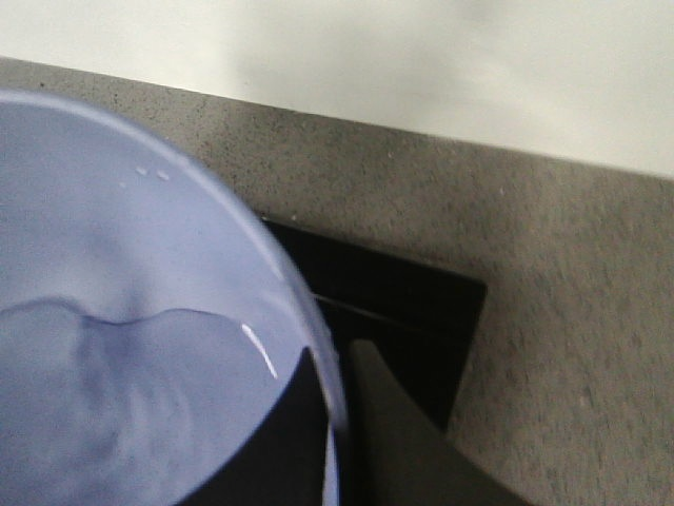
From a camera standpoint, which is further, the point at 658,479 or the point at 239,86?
the point at 239,86

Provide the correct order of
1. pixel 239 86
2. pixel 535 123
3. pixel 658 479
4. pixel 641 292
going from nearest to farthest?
pixel 658 479, pixel 641 292, pixel 535 123, pixel 239 86

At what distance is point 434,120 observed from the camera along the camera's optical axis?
399 mm

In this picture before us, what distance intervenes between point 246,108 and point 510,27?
0.253m

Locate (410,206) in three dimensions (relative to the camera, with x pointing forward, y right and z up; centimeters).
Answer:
(39.5, 5.3, 2.8)

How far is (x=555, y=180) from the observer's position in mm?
376

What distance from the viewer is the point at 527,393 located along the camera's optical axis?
1.062ft

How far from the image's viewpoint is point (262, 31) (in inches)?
14.83

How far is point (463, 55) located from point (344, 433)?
0.293 meters

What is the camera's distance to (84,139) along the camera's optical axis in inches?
5.51

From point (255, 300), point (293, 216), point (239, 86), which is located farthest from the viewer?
point (239, 86)

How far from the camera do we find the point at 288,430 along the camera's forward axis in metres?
0.079

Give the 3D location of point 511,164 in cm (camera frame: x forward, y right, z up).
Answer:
(39.0, 12.8, 5.8)

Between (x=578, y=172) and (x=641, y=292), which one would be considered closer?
(x=641, y=292)

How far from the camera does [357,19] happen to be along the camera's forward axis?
0.335 metres

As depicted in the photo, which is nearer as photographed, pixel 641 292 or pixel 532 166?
pixel 641 292

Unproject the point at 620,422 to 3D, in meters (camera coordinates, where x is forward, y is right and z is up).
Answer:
(0.306, 0.165, -0.106)

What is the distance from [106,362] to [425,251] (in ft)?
0.839

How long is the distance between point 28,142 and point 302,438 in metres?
0.117

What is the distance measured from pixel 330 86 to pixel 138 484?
0.322 metres

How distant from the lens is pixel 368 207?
0.403 m

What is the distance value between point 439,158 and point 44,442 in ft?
1.068

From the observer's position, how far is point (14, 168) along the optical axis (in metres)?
0.146
